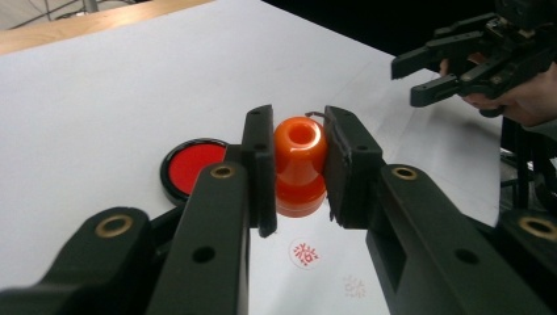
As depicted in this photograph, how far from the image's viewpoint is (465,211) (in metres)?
0.257

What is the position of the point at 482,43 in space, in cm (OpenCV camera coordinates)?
(20.8, -11.4, 28.4)

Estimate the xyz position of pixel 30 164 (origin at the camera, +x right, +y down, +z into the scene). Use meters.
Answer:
(-0.184, 0.006, 0.210)

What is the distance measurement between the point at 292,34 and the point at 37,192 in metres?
0.402

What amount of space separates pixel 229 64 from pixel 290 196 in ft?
0.976

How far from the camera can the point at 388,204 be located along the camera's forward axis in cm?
7.2

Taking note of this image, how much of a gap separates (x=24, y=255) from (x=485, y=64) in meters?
0.384

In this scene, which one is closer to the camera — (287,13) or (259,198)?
(259,198)

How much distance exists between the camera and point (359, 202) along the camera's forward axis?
3.42 inches

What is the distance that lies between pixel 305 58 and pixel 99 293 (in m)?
0.413

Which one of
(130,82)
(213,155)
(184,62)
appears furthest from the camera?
(184,62)

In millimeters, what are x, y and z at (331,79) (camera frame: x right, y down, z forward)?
(74, -105, 386)

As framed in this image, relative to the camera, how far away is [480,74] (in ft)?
0.837

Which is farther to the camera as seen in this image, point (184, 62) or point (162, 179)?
point (184, 62)

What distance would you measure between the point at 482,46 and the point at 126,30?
427mm

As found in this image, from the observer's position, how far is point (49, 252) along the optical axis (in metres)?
0.170

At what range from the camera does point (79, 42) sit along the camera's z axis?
0.342m

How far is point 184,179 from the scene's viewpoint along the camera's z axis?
0.212 m

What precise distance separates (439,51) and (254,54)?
9.02 inches

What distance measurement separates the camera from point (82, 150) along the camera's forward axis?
0.748ft

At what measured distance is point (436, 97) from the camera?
26.5 centimetres

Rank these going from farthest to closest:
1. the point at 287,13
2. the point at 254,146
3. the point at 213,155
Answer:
the point at 287,13, the point at 213,155, the point at 254,146

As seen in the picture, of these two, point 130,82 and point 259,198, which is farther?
point 130,82
